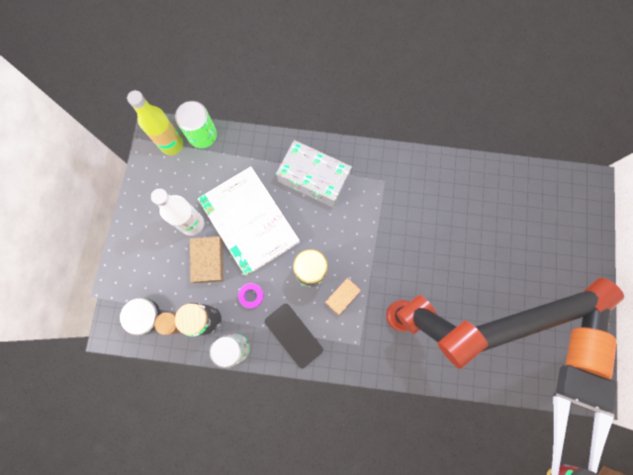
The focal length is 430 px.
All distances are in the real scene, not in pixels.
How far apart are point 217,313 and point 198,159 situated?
39.3cm

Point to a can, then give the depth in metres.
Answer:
(196, 124), 0.991 metres

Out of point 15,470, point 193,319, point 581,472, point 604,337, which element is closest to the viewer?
point 581,472

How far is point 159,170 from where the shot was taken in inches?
42.62

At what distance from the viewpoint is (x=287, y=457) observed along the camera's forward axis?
5.941 ft

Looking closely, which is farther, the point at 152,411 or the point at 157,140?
the point at 152,411

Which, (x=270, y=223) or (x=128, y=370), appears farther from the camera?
(x=128, y=370)

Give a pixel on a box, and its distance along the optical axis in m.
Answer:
[342, 296], 0.998 m

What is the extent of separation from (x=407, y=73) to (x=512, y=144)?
2.049 ft

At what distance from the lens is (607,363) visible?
28.72 inches

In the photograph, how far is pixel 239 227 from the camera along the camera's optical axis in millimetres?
1032

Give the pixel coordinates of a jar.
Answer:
[198,319]

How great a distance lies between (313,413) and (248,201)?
1172mm

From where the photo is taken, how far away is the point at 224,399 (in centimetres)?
185.4

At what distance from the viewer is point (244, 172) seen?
105.9cm

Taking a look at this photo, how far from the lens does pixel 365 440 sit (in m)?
1.83

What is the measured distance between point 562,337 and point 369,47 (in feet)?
5.62

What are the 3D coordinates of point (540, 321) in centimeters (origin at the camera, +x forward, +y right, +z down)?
(73.9, 38.5, 14.4)

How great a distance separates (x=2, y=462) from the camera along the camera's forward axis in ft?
5.90

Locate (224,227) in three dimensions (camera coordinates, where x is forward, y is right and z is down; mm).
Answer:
(1031, -222, -25)
